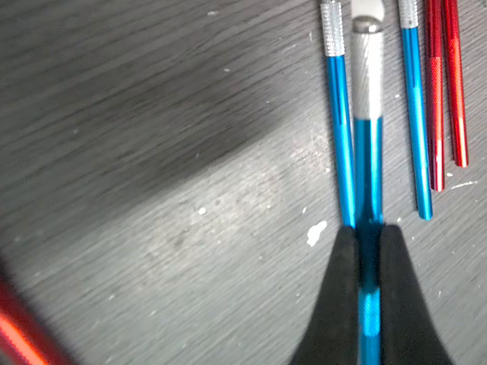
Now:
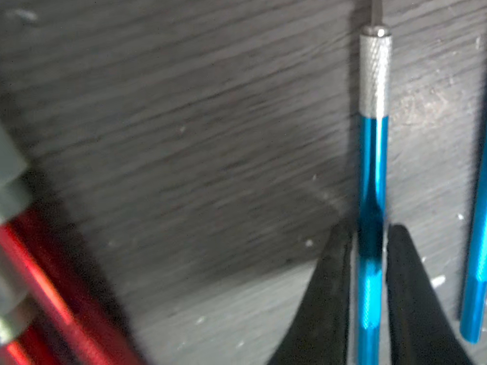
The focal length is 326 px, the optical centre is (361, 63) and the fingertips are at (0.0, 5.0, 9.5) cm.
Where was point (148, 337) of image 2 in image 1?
[63, 321]
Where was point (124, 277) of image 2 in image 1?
[33, 268]
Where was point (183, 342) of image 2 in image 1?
[97, 321]
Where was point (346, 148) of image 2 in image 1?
[220, 128]
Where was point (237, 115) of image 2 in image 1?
[123, 113]
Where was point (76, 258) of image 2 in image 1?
out of view
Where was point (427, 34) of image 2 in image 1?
[270, 34]
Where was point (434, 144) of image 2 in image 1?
[293, 115]
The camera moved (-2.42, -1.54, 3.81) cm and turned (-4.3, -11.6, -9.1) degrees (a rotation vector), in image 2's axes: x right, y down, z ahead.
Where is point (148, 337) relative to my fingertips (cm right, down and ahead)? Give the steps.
Same point in image 1: (63, 321)
Lens distortion: small
With the camera's turn undone = (63, 321) rotated by (4.3, 11.6, 9.1) degrees = (149, 215)
Parallax in y = 215 - 337 = -122 px
Pixels from centre = 215 - 63 = 152 px
Depth = (focal length × move down - pixels from centre × move ahead) / parallax = (326 × (-1.54) - 152 × 3.81) / (-122) = (-502.04 - 579.12) / (-122) = -1081.16 / (-122) = 8.9 cm
Right of the camera ≈ -5.8 cm
Down from the camera ≈ 7.0 cm
From the fingertips = (right, down, depth) - fingertips = (-5.8, 7.0, 8.9) - (0.0, 5.0, 9.5) = (-5.8, 2.0, -0.6) cm
Between the fingers? no
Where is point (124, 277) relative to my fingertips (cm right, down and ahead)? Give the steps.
Same point in image 1: (33, 268)
Lens distortion: small
With the camera's turn undone = (33, 268) rotated by (4.3, 11.6, 9.1) degrees = (133, 168)
Parallax in y = 168 - 277 = -109 px
Pixels from centre = 168 - 63 = 105 px
Depth = (focal length × move down - pixels from centre × move ahead) / parallax = (326 × (-1.54) - 105 × 3.81) / (-109) = (-502.04 - 400.05) / (-109) = -902.09 / (-109) = 8.3 cm
Right of the camera ≈ -6.1 cm
Down from the camera ≈ 5.1 cm
From the fingertips = (right, down, depth) - fingertips = (-6.1, 5.1, 8.3) - (0.0, 5.0, 9.5) = (-6.1, 0.1, -1.2) cm
Between the fingers? no
